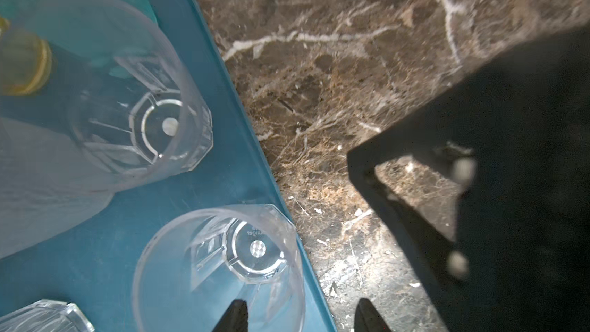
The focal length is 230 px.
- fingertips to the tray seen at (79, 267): 8.2 inches
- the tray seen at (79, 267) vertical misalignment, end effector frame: down by 2.3 inches
